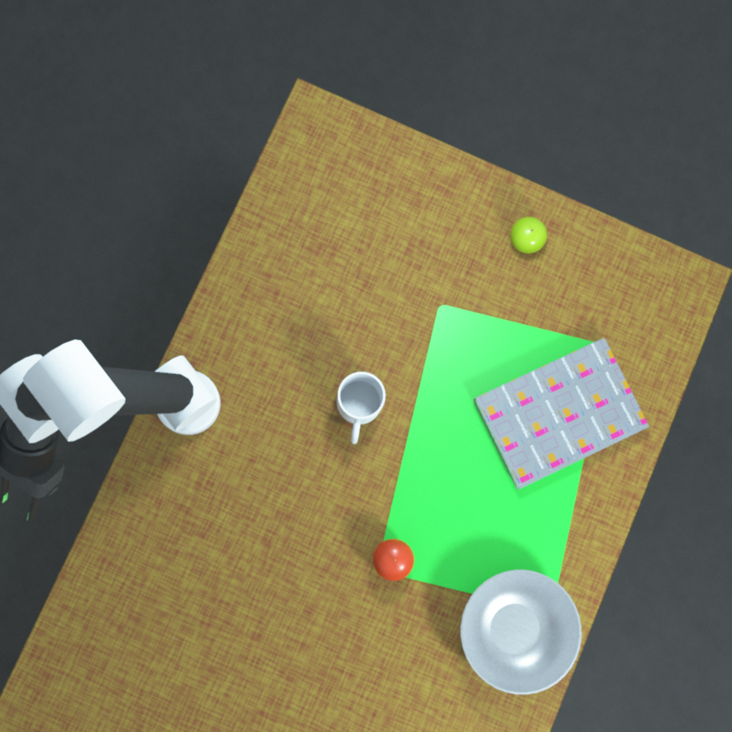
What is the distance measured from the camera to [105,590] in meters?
1.772

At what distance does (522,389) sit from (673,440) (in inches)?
43.16

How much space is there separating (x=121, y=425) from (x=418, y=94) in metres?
1.129

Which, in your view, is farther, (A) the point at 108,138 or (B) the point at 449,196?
(A) the point at 108,138

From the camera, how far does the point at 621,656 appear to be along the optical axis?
2.700m

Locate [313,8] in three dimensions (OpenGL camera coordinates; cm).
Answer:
(-13.6, 93.0, -291.5)

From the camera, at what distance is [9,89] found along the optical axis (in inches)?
111.80

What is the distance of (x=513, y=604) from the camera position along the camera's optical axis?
1795mm

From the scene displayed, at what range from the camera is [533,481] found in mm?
1806

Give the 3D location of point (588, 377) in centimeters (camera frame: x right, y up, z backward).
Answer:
(36.6, -1.9, -183.7)

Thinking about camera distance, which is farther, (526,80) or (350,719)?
(526,80)

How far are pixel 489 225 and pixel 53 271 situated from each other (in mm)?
1319

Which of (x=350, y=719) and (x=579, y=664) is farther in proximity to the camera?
(x=579, y=664)

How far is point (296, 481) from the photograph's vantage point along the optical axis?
1.813 metres

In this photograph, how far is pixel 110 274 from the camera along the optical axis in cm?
278.0

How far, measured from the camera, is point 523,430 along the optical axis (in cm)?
181.8

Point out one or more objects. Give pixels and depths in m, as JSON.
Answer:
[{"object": "book", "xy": [561, 413], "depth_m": 1.826}]

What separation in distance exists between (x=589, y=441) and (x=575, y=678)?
1079 mm
